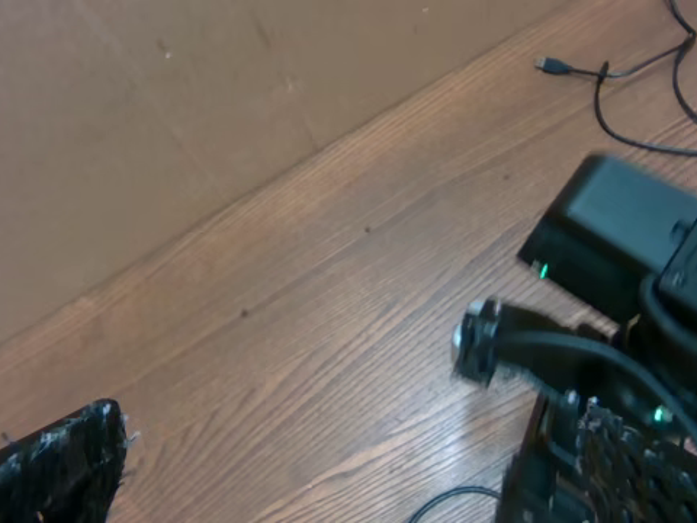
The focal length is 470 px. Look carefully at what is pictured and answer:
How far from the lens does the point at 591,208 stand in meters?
0.192

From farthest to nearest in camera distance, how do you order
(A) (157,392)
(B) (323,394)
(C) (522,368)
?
(A) (157,392), (B) (323,394), (C) (522,368)

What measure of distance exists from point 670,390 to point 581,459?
0.505 feet

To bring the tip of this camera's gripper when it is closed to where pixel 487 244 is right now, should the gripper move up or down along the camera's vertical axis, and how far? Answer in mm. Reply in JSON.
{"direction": "up", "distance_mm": 53}

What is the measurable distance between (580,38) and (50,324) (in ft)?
2.729

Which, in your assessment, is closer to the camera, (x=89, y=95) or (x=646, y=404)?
(x=646, y=404)

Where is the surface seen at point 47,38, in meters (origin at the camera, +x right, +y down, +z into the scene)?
(-0.272, -0.201, 0.429)

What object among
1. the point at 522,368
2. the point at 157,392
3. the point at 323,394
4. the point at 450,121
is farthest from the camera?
the point at 450,121

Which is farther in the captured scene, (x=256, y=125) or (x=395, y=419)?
(x=256, y=125)

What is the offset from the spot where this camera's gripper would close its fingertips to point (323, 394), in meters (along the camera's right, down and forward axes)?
(-0.029, 0.109, 0.414)

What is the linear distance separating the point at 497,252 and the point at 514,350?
283mm

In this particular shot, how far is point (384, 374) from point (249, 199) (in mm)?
317

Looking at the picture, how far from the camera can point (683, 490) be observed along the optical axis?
0.066 metres

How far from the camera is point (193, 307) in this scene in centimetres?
60.6

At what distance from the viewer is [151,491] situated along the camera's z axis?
1.673 feet

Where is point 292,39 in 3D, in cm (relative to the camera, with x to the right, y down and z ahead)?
(-6.3, -25.1, 53.6)

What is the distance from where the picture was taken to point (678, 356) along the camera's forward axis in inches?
7.43

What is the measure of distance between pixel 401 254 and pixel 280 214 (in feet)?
0.592

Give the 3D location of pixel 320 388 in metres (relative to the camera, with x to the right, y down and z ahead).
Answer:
(-0.030, 0.138, 0.513)

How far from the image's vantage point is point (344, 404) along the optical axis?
497 millimetres

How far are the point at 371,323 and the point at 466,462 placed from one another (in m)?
0.174

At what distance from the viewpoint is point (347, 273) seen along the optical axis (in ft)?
1.866

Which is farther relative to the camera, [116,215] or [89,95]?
[116,215]

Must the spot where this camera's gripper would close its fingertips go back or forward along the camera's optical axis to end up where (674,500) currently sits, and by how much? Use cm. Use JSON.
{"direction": "back", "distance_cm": 2.8}

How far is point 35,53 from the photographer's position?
434mm

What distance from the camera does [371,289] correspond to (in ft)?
1.805

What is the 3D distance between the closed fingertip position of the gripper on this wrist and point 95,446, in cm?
4.8
